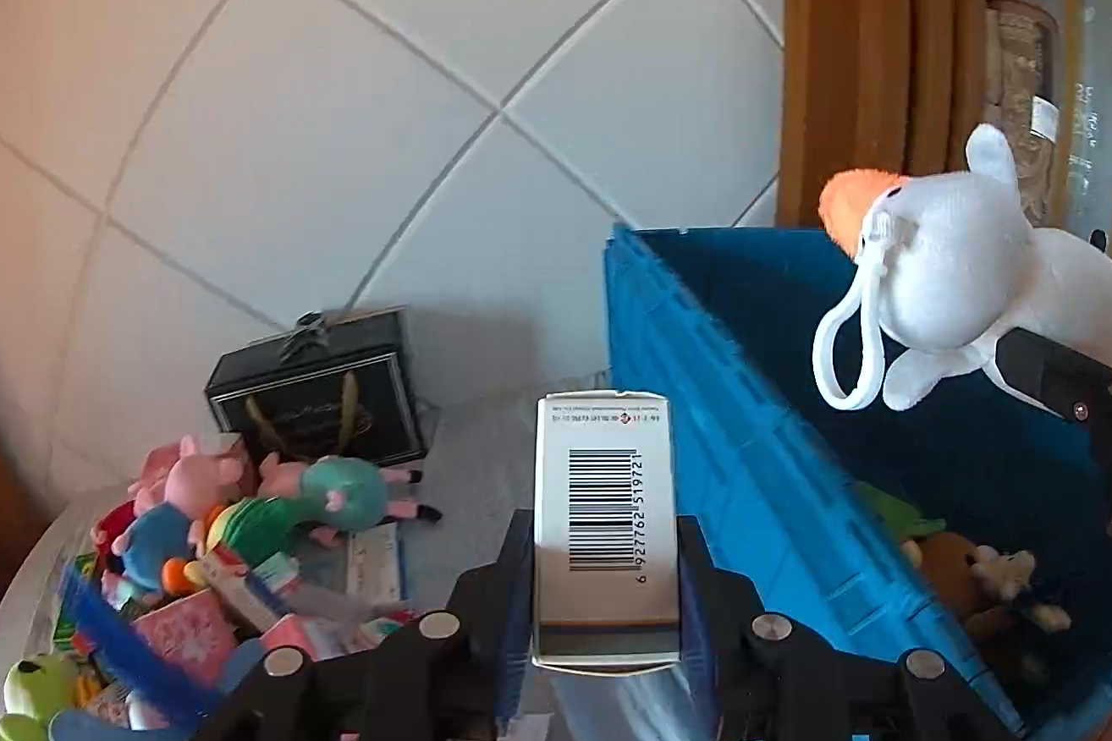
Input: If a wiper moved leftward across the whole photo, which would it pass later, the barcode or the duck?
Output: The barcode
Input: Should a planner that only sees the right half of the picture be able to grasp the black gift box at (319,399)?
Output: No
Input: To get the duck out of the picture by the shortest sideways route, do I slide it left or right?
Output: Right
